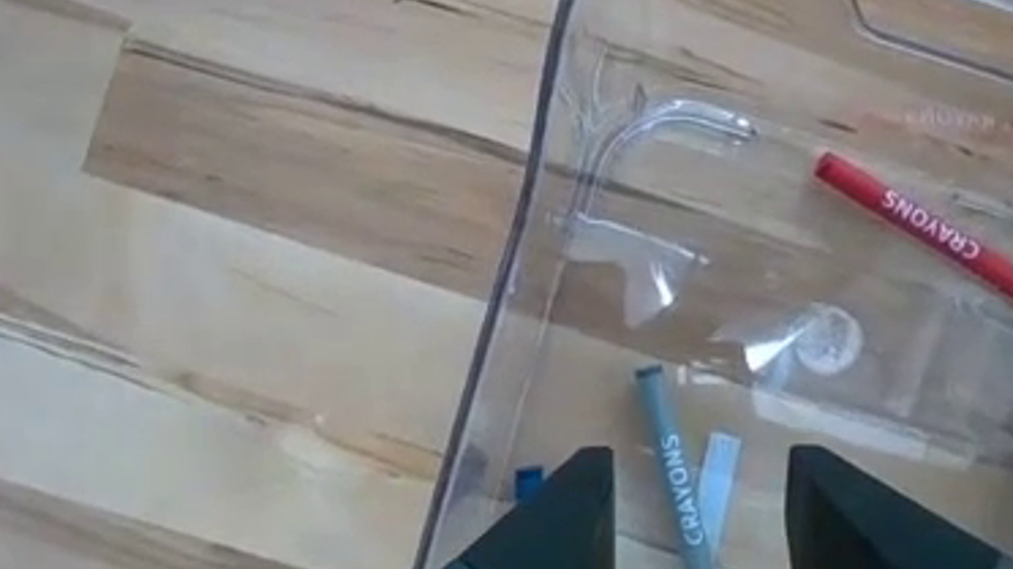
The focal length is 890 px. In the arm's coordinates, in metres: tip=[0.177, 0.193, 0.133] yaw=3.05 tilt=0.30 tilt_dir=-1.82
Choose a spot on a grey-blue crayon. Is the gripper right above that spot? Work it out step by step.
Grey-blue crayon: pixel (652, 385)
Spot straight below the gripper: (641, 367)
Gap right in the picture ≈ 0.003 m
Gap up in the picture ≈ -0.005 m
Picture right, in the arm's axes = (cos(yaw), sin(yaw)) = (cos(3.05), sin(3.05)) = (-0.996, 0.091)
Picture up, in the arm's axes = (-sin(yaw), cos(yaw)) = (-0.091, -0.996)
Move = gap right × picture right + gap up × picture up = 0.003 × (-0.996, 0.091) + (-0.005) × (-0.091, -0.996) = (-0.003, 0.005) m
Target = tip + move = (0.177, 0.193) + (-0.003, 0.005) = (0.174, 0.198) m
Length of the move = √((-0.003)² + 0.005²) = 0.006 m
Lined up (within 0.02 m)? 0.006 < 0.02, so yes
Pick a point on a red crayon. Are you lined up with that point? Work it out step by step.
Red crayon: pixel (859, 183)
Spot straight below the gripper: (641, 367)
Gap right in the picture ≈ 0.062 m
Gap up in the picture ≈ 0.054 m
Picture right, in the arm's axes = (cos(yaw), sin(yaw)) = (cos(3.05), sin(3.05)) = (-0.996, 0.091)
Picture up, in the arm's axes = (-sin(yaw), cos(yaw)) = (-0.091, -0.996)
Move = gap right × picture right + gap up × picture up = 0.062 × (-0.996, 0.091) + 0.054 × (-0.091, -0.996) = (-0.067, -0.048) m
Target = tip + move = (0.177, 0.193) + (-0.067, -0.048) = (0.110, 0.145) m
Length of the move = √((-0.067)² + (-0.048)²) = 0.082 m
Lined up (within 0.02 m)? 0.082 ≥ 0.02, so no
